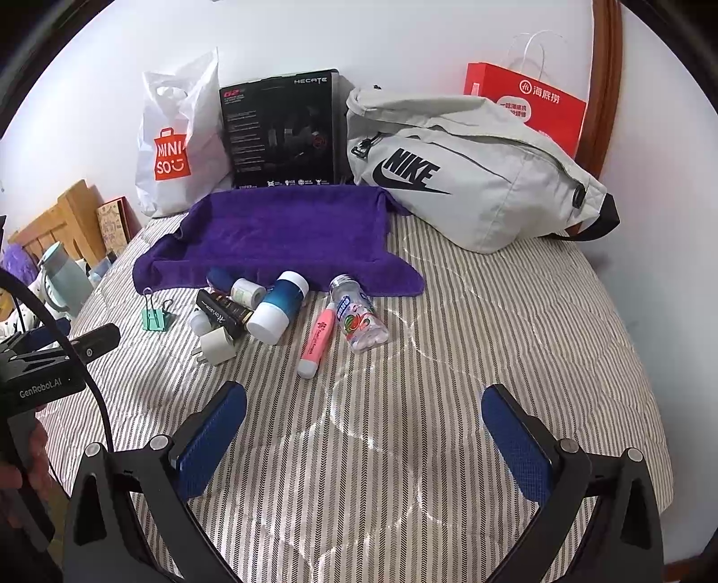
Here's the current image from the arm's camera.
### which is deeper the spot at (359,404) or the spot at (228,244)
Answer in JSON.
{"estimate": "spot at (228,244)"}

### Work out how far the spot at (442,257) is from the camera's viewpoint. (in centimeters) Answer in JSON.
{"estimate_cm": 35.9}

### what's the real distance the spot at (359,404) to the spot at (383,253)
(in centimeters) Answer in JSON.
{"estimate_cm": 16.1}

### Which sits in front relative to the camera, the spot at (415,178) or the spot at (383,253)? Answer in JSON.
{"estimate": "spot at (383,253)"}

